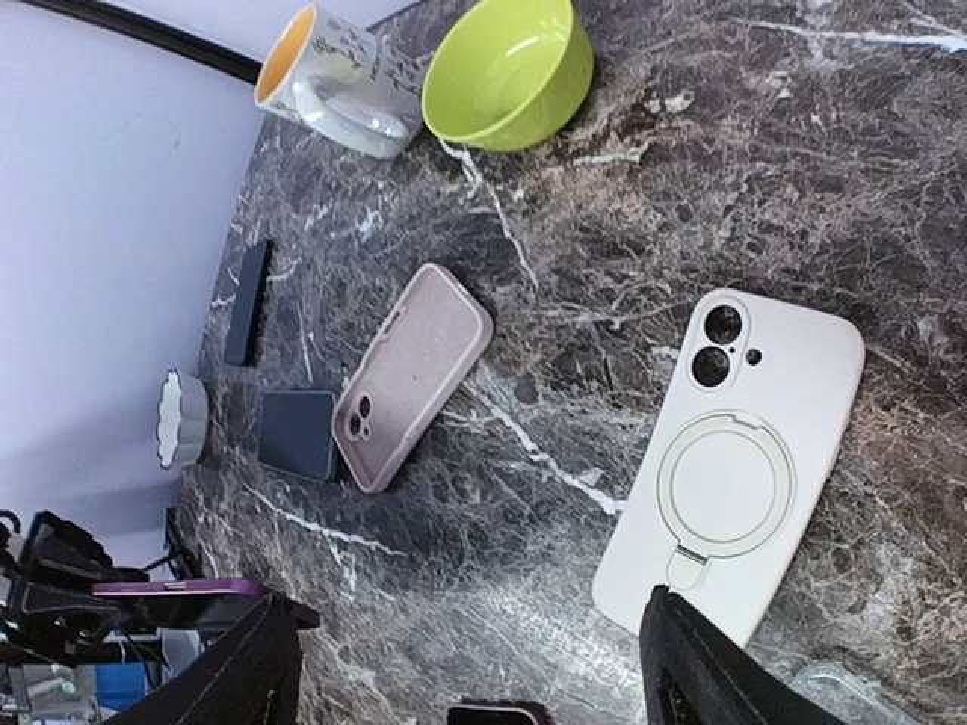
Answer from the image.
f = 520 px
the white phone case at pixel 744,449 lateral offset from jaws:
right by 10cm
the soft pink case at pixel 434,333 lateral offset from jaws:
left by 2cm
the green bowl at pixel 508,76 left-right relation to gripper:
right
jaw tips to the green bowl at pixel 508,76 forward along the tool axis:
28cm
